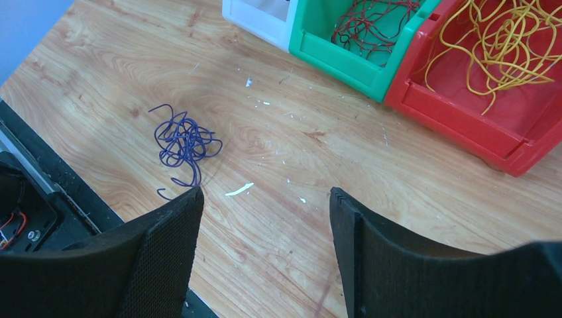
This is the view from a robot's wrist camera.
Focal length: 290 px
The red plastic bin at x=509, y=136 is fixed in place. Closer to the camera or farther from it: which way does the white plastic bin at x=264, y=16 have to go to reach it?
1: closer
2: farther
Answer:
1
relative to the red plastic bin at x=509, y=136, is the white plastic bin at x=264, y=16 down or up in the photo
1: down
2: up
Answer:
2
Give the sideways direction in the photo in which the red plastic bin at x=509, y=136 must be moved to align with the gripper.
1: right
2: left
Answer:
2
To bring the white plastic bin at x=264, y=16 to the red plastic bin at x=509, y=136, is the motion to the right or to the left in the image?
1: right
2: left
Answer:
1
